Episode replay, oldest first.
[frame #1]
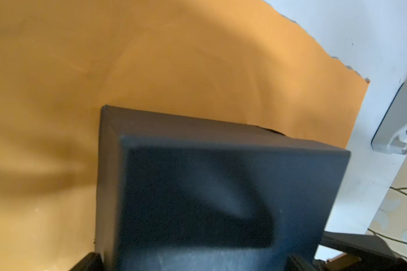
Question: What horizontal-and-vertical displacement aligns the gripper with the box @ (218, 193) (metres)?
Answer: 0.011 meters to the right, then 0.036 meters up

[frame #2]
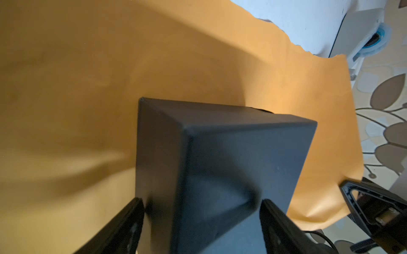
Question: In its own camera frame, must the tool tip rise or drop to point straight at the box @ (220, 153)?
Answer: up

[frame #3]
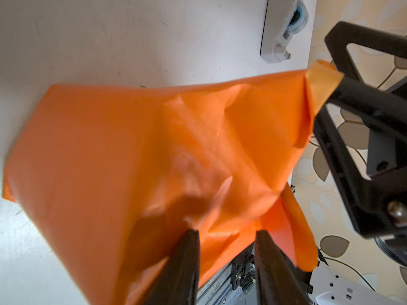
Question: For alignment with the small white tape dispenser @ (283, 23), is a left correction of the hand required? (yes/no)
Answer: no

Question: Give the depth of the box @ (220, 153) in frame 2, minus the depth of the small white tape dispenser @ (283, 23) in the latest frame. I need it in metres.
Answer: -0.292 meters

